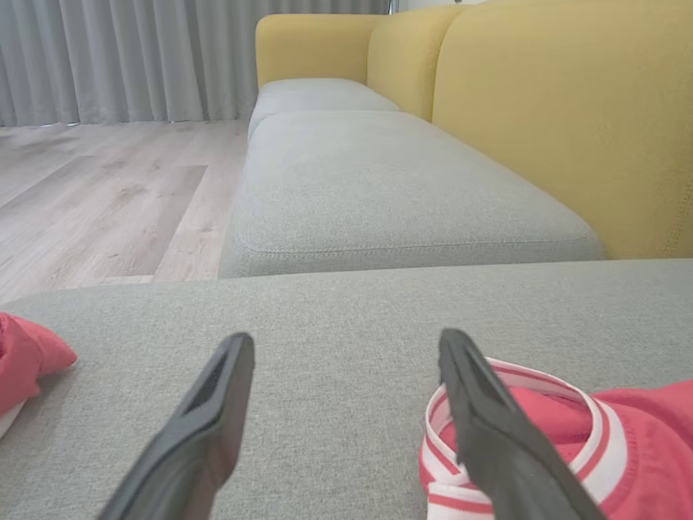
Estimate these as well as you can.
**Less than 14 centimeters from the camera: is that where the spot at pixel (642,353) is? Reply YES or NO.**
NO

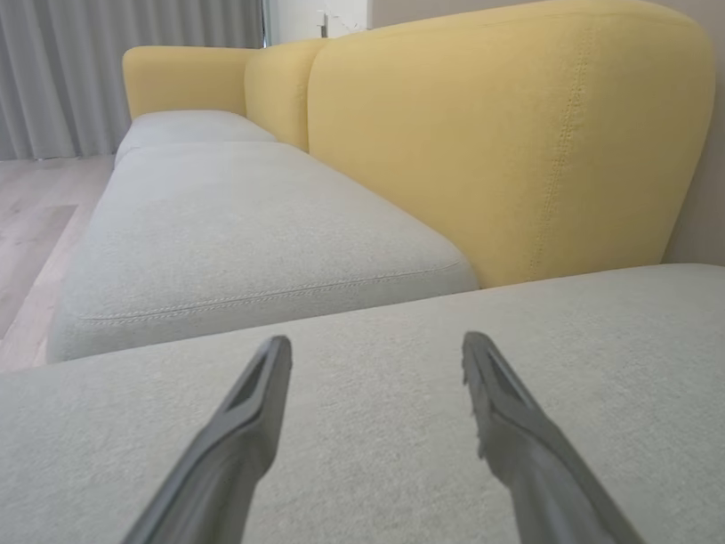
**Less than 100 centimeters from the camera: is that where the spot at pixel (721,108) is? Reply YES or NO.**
YES

